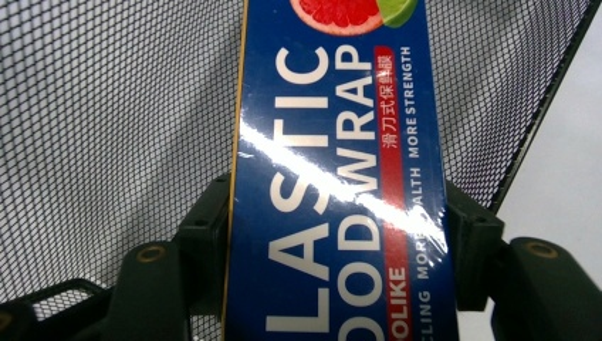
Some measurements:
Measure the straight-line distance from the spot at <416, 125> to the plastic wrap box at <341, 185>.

Roughly 2.5 cm.

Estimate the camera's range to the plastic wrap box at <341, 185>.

Roughly 7.6 cm.

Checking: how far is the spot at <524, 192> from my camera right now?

Roughly 18.1 cm.

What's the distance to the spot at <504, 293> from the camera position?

Roughly 6.5 cm.

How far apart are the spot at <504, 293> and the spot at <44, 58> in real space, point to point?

Roughly 27.4 cm.

